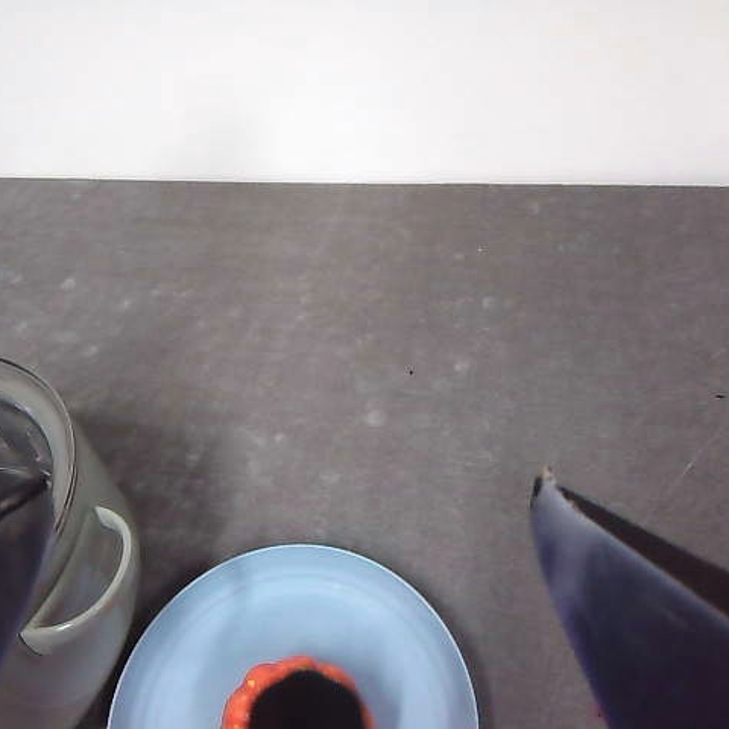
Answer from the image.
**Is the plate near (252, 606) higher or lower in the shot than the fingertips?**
lower

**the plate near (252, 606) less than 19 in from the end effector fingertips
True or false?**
true

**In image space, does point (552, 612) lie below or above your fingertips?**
below

